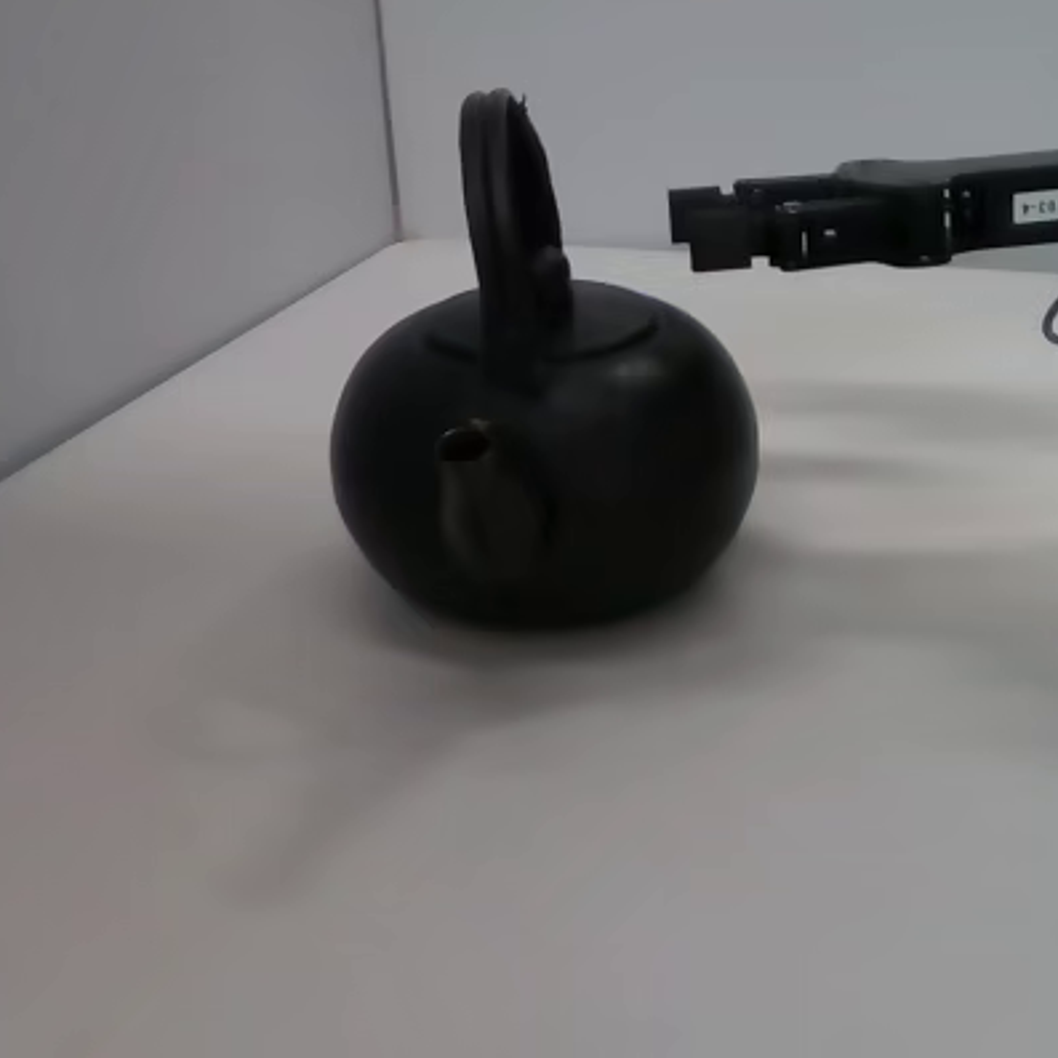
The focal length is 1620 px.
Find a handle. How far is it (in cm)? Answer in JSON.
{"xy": [507, 203], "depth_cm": 46.2}
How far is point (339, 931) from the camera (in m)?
0.369
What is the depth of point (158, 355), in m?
0.700
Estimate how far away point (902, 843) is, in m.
0.394
